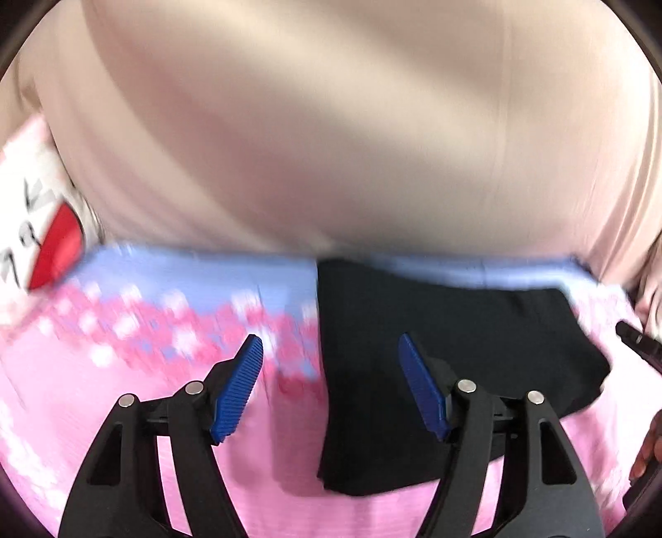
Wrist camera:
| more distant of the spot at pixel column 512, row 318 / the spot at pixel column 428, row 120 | the spot at pixel column 512, row 318 |
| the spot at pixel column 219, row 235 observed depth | 0.316 meters |
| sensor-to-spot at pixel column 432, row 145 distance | 0.174 meters |
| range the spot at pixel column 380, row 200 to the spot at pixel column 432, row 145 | 0.076 meters |
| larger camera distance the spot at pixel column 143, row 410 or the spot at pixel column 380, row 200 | the spot at pixel column 380, row 200 |
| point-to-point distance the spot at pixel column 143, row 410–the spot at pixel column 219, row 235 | 0.285 meters |
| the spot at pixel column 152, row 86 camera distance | 0.147 meters |
